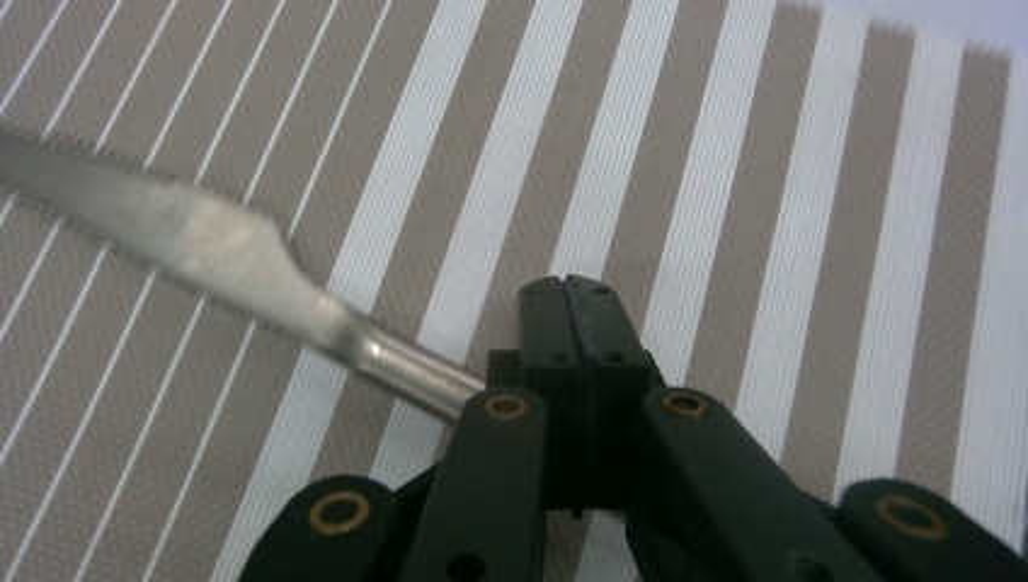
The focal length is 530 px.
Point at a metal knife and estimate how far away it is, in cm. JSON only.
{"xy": [207, 250], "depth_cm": 11.5}
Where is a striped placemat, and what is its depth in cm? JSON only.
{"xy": [755, 183], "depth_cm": 12.0}
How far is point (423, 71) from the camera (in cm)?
12.5
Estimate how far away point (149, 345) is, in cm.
11.1
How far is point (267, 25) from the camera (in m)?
0.127
